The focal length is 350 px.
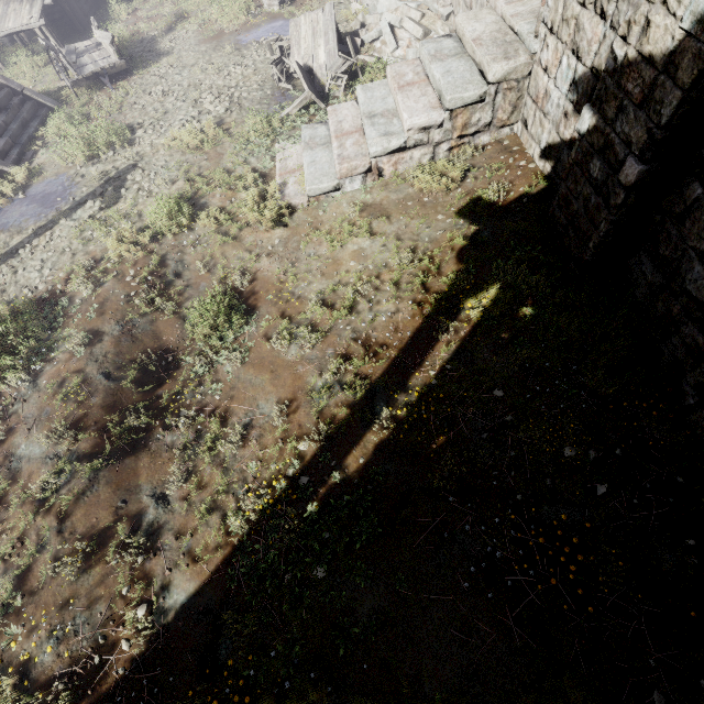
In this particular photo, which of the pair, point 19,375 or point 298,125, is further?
point 298,125

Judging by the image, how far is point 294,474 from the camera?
5125 millimetres

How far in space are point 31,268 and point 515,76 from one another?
423 inches

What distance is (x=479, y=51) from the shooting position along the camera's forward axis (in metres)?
6.36

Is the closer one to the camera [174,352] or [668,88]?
[668,88]

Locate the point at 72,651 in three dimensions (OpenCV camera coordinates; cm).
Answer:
(-342, 366, 430)

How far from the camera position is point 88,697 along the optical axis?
4160 millimetres

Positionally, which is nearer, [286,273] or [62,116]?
[286,273]

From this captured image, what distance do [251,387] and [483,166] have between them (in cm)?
609

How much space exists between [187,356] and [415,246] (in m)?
4.74

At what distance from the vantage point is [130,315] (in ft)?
23.2

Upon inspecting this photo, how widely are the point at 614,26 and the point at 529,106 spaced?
2.24m

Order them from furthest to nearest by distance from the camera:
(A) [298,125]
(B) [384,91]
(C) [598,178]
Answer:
(A) [298,125]
(B) [384,91]
(C) [598,178]

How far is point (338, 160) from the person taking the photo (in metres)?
7.32

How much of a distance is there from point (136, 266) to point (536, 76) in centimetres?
844

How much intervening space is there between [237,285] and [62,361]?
347 cm

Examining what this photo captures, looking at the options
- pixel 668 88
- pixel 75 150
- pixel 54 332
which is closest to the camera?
pixel 668 88

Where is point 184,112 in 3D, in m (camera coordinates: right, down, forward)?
(-5.05, -7.21, 10.60)

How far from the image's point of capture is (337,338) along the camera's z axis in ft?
20.3

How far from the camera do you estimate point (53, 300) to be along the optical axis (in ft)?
23.9

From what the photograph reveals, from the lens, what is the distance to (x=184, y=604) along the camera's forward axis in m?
4.51

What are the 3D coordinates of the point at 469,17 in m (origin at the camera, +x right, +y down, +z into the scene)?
(2.33, -6.67, 7.01)

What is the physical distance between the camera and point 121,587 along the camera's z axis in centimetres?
473
